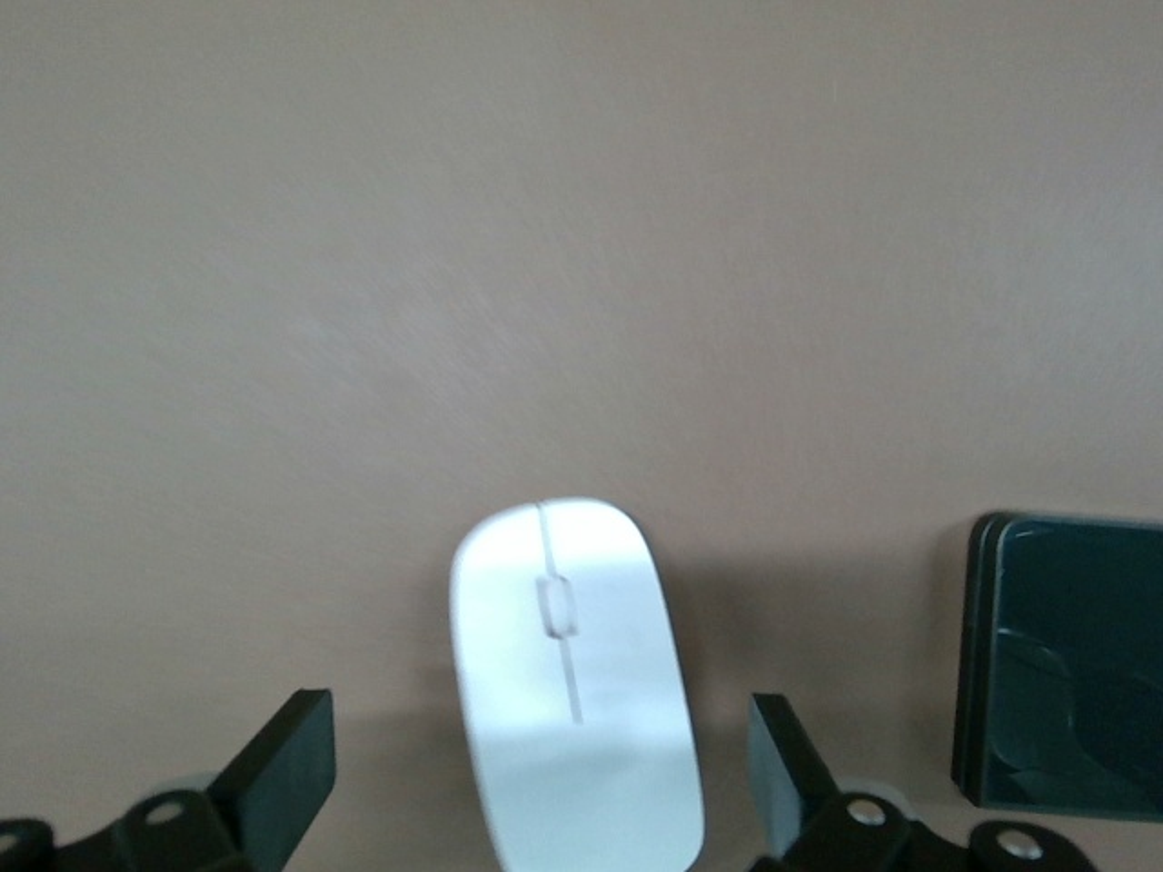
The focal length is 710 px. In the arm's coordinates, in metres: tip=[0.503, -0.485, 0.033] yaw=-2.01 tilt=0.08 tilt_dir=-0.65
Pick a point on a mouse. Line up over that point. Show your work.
Mouse: at (578, 731)
Going straight down, the gripper lands at: (547, 675)
Error right in the picture ≈ 0.008 m
Error up in the picture ≈ -0.014 m
Picture right, in the arm's axes = (cos(yaw), sin(yaw)) = (cos(-2.01), sin(-2.01)) = (-0.425, -0.905)
Picture up, in the arm's axes = (-sin(yaw), cos(yaw)) = (0.905, -0.425)
Move = error right × picture right + error up × picture up = 0.008 × (-0.425, -0.905) + (-0.014) × (0.905, -0.425) = (-0.016, -0.001) m
New position = tip + move = (0.503, -0.485) + (-0.016, -0.001) = (0.487, -0.486) m
Length of the move = √((-0.016)² + (-0.001)²) = 0.016 m
Lined up before the move (within 0.02 m)? 0.016 < 0.02, so yes
